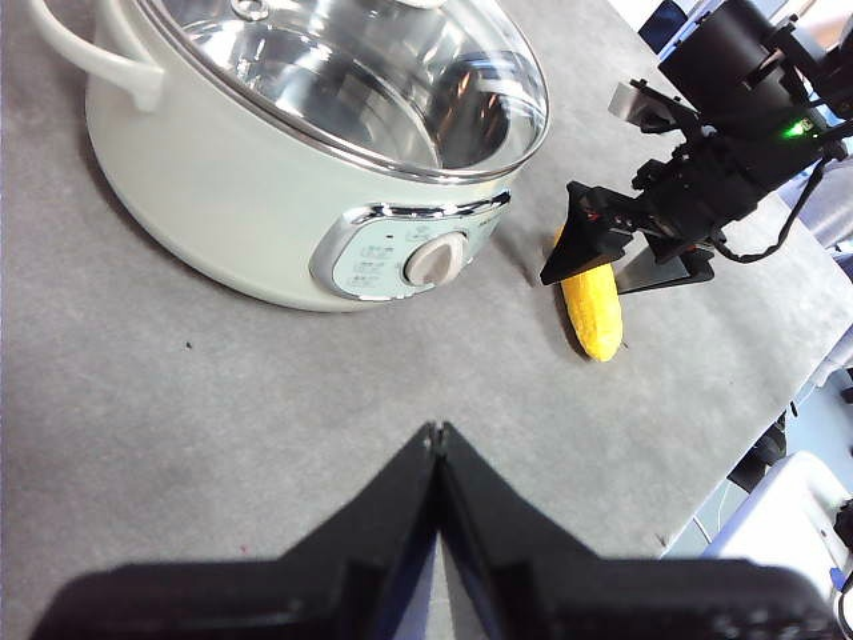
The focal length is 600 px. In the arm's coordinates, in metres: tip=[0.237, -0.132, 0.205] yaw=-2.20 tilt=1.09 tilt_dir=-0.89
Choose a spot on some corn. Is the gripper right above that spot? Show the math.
Corn: at (589, 307)
Spot straight below the gripper: (245, 629)
Gap right in the picture ≈ 0.212 m
Gap up in the picture ≈ 0.239 m
Picture right, in the arm's axes = (cos(yaw), sin(yaw)) = (cos(-2.20), sin(-2.20)) = (-0.589, -0.808)
Picture up, in the arm's axes = (-sin(yaw), cos(yaw)) = (0.808, -0.589)
Move = gap right * picture right + gap up * picture up = 0.212 * (-0.589, -0.808) + 0.239 * (0.808, -0.589) = (0.068, -0.312) m
New position = tip + move = (0.237, -0.132) + (0.068, -0.312) = (0.305, -0.444) m
Length of the move = sqrt(0.068^2 + (-0.312)^2) = 0.319 m
Lined up (within 0.02 m)? 0.319 >= 0.02, so no
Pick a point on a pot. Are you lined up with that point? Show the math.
Pot: at (228, 187)
Spot straight below the gripper: (245, 629)
Gap right in the picture ≈ -0.059 m
Gap up in the picture ≈ 0.163 m
Picture right, in the arm's axes = (cos(yaw), sin(yaw)) = (cos(-2.20), sin(-2.20)) = (-0.589, -0.808)
Picture up, in the arm's axes = (-sin(yaw), cos(yaw)) = (0.808, -0.589)
Move = gap right * picture right + gap up * picture up = -0.059 * (-0.589, -0.808) + 0.163 * (0.808, -0.589) = (0.166, -0.048) m
New position = tip + move = (0.237, -0.132) + (0.166, -0.048) = (0.403, -0.180) m
Length of the move = sqrt(0.166^2 + (-0.048)^2) = 0.173 m
Lined up (within 0.02 m)? 0.173 >= 0.02, so no
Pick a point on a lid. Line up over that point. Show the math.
Lid: at (375, 80)
Spot straight below the gripper: (245, 629)
Gap right in the picture ≈ 0.012 m
Gap up in the picture ≈ 0.352 m
Picture right, in the arm's axes = (cos(yaw), sin(yaw)) = (cos(-2.20), sin(-2.20)) = (-0.589, -0.808)
Picture up, in the arm's axes = (-sin(yaw), cos(yaw)) = (0.808, -0.589)
Move = gap right * picture right + gap up * picture up = 0.012 * (-0.589, -0.808) + 0.352 * (0.808, -0.589) = (0.277, -0.217) m
New position = tip + move = (0.237, -0.132) + (0.277, -0.217) = (0.514, -0.349) m
Length of the move = sqrt(0.277^2 + (-0.217)^2) = 0.352 m
Lined up before moving (within 0.02 m)? 0.352 >= 0.02, so no
